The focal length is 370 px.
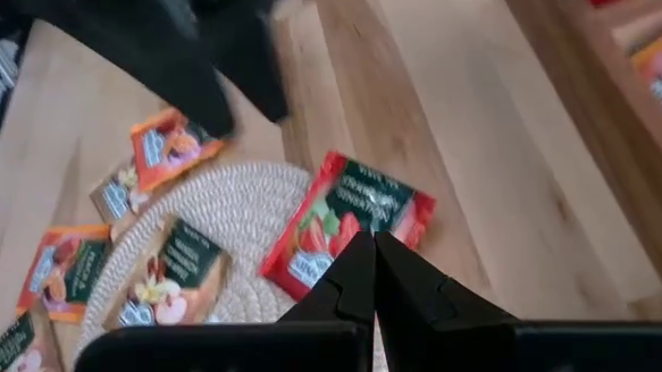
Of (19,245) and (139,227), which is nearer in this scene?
(139,227)

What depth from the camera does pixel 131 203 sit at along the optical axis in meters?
0.264

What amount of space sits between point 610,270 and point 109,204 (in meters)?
0.302

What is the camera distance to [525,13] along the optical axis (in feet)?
0.626

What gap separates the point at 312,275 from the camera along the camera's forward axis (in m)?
0.177

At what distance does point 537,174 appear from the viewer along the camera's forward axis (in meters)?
0.167

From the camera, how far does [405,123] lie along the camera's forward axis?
20.5cm

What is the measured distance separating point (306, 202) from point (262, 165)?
52 mm

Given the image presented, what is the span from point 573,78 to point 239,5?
16.7 cm

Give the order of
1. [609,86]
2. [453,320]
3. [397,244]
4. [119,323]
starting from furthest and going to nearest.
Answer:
[119,323] > [609,86] > [397,244] > [453,320]

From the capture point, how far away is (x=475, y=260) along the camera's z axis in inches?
6.45

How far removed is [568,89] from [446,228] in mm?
88

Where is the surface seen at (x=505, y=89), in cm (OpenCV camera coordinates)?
(9.2, -5.1, 18.9)

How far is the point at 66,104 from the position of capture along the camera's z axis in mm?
360

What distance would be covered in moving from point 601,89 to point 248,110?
0.668ft

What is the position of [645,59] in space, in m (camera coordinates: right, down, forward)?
(0.126, -0.051, 0.141)

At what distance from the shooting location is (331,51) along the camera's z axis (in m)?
0.250

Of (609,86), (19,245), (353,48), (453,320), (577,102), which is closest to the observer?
(453,320)

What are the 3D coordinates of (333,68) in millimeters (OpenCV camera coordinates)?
(2, -78, 243)

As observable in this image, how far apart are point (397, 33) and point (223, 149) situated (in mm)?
139

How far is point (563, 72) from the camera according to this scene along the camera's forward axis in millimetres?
168

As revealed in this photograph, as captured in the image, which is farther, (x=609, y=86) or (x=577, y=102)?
(x=577, y=102)

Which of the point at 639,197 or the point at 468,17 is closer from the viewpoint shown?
the point at 639,197
